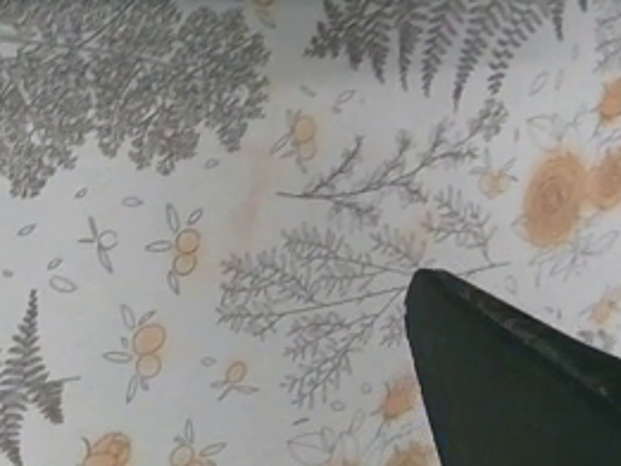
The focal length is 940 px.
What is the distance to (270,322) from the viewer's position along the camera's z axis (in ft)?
1.170

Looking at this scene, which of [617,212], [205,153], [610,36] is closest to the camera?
[205,153]

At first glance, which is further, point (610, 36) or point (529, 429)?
point (610, 36)

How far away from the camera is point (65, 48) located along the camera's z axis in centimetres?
27.7

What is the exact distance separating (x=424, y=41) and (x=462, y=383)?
258 millimetres

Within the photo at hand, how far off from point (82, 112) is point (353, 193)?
0.122m

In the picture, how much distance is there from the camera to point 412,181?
1.269 feet

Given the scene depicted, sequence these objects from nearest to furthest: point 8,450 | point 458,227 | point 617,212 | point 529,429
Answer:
1. point 529,429
2. point 8,450
3. point 458,227
4. point 617,212

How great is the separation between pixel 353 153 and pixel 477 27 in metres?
0.077

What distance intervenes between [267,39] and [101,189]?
3.14 inches

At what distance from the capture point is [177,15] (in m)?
0.299

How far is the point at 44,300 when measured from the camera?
29.3cm

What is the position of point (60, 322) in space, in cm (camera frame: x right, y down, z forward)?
(-8.2, 2.9, 29.9)

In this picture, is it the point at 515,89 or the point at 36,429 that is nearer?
the point at 36,429

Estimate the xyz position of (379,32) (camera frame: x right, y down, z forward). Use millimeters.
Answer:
(25, -76, 356)

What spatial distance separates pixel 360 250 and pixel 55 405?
0.135 meters

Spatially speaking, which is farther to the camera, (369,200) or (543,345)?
(369,200)

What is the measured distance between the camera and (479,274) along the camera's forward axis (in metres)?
0.427

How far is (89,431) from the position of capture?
317 mm

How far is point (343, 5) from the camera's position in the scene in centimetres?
34.2

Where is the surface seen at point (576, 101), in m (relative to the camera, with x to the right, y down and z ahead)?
(0.117, -0.060, 0.440)

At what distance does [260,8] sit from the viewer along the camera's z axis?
319mm

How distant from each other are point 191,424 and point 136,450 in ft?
0.077
